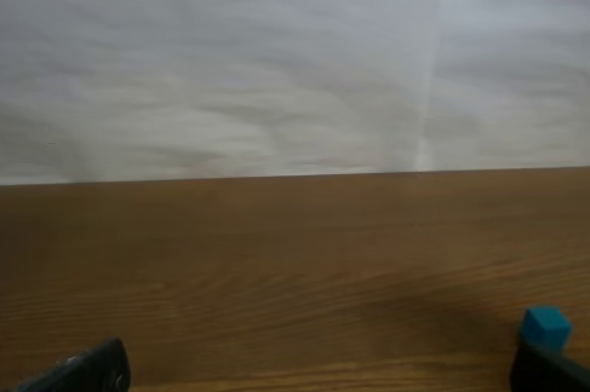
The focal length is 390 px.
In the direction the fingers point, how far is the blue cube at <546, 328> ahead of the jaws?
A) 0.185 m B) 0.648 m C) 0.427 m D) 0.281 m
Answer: A
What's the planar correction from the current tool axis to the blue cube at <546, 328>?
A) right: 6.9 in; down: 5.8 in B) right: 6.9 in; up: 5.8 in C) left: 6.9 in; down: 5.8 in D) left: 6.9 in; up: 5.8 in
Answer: A
